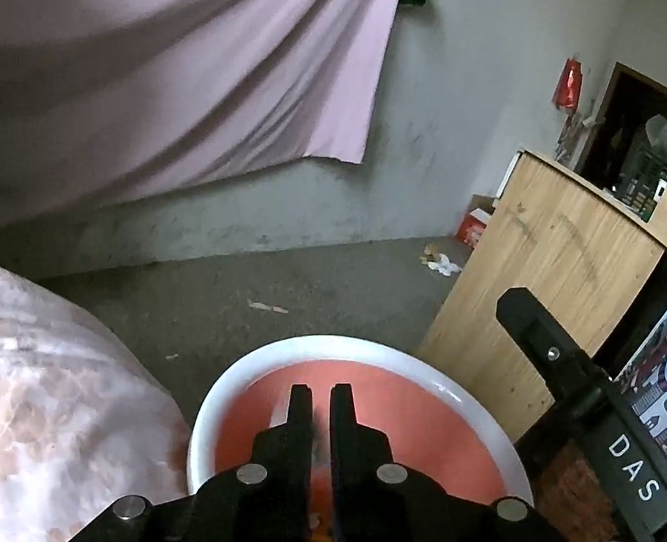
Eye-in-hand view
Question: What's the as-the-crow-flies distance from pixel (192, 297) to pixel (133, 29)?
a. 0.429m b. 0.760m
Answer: b

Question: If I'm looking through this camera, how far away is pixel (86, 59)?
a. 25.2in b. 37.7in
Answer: a

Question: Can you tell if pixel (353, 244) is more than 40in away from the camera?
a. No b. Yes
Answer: b

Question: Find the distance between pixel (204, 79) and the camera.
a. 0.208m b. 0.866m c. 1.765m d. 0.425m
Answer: b

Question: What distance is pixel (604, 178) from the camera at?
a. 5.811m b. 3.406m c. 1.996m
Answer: b

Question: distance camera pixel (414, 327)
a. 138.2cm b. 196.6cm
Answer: a

